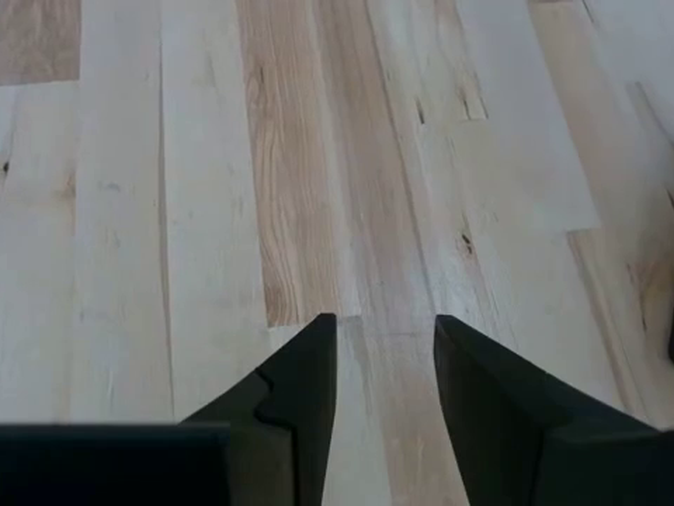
what is distance of the spot at [253, 352] to the camera
A. 20 cm
B. 10 cm
C. 44 cm

A.

how far between the spot at [253, 352] and the spot at [90, 211]
A. 11 cm
B. 6 cm

A.

Give me the range from the camera to the spot at [246, 401].
A. 7 cm
B. 3 cm

A.

How far back from the lens is the spot at [626, 444]?
A. 7 cm
B. 1 cm
C. 2 cm
D. 4 cm

D.

How far does the camera sit from the spot at [34, 42]?
A. 44 cm
B. 25 cm

B.

Could you figure out which of the spot at [90, 211] and the spot at [274, 27] is farther away?
A. the spot at [90, 211]
B. the spot at [274, 27]

B.

Can you tell how far the spot at [197, 104] is from the camera?
A. 12 cm
B. 24 cm

B.

